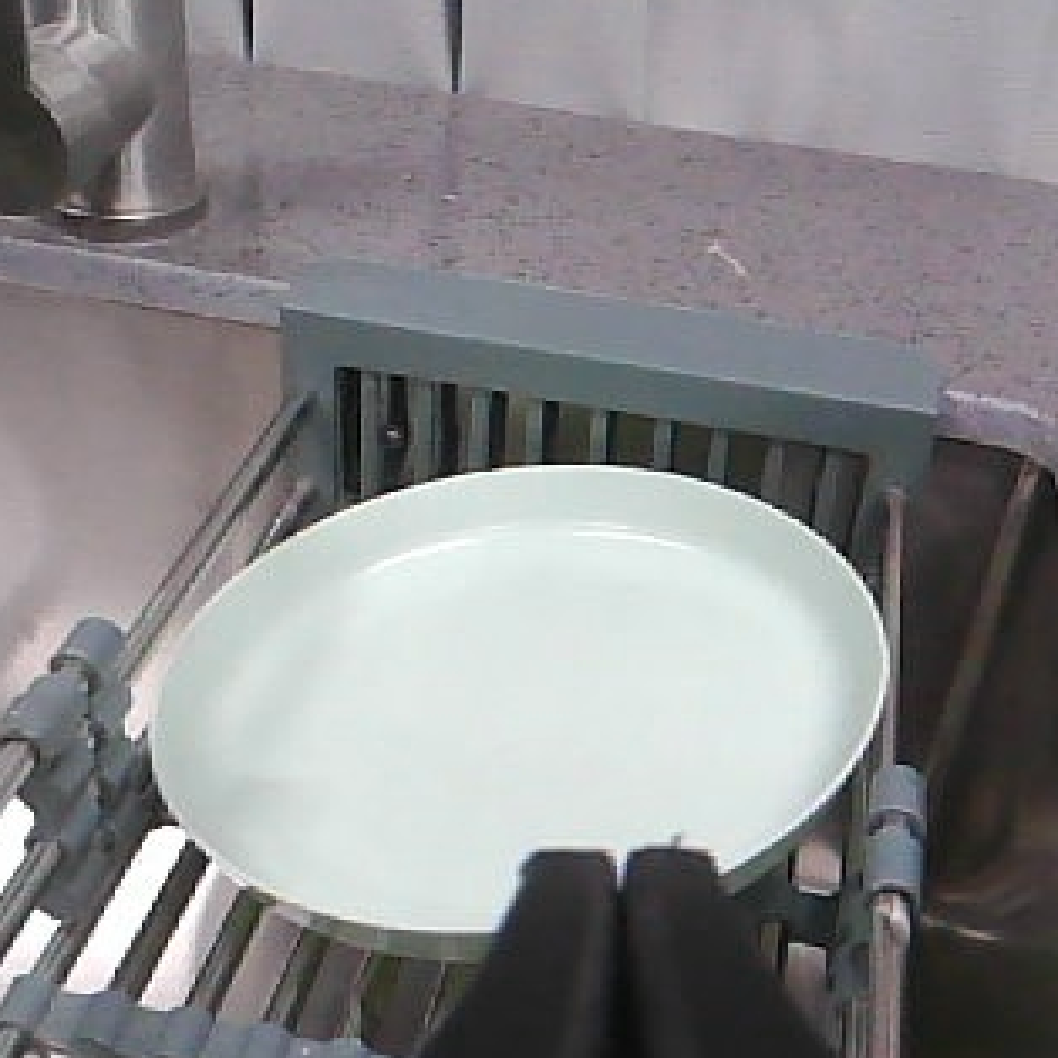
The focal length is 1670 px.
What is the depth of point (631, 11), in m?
0.614
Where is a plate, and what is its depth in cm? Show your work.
Location: (480, 672)
Edge pixels: (166, 793), (873, 608)
Apparent size = sqrt((873 - 166)**2 + (793 - 608)**2) = 731 px
Physical size ~ 17.9 cm
Distance from the camera = focal length * physical size / apparent size = 1670 * 17.9 / 731 = 40.9 cm
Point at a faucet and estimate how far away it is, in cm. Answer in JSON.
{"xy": [62, 109], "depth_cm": 45.5}
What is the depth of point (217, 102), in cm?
61.6
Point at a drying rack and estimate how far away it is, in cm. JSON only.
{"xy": [419, 372], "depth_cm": 49.2}
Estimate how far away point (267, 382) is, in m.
0.512
